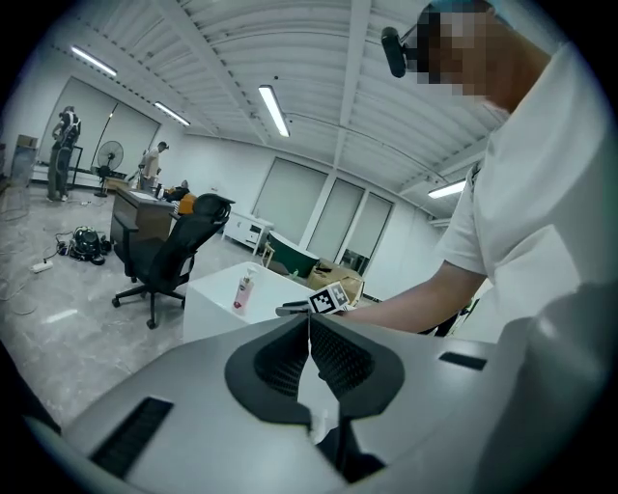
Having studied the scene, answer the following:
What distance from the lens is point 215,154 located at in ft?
11.571

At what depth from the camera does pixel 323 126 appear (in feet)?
7.115

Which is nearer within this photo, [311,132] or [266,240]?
[311,132]

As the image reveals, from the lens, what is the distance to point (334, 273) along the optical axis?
2503 millimetres

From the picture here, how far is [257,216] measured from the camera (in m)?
3.667

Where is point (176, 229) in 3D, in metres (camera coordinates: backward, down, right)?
(-0.608, -0.094, -0.695)

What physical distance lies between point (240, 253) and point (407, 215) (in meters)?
4.070

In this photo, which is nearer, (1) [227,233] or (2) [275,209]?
(1) [227,233]

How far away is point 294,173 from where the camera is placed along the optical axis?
11.500 ft

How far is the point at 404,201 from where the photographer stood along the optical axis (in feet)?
10.555

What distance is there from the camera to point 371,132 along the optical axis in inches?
73.07

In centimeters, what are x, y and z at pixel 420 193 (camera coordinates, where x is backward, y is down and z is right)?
(-277.6, -123.8, 256.6)

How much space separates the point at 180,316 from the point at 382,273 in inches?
152.13

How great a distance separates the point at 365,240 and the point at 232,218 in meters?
3.271

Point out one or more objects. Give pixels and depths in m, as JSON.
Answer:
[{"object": "bottle", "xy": [242, 290], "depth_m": 0.607}]

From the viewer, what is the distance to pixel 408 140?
63.45 inches

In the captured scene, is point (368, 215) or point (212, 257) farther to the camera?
point (368, 215)

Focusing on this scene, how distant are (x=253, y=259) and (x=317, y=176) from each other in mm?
2519
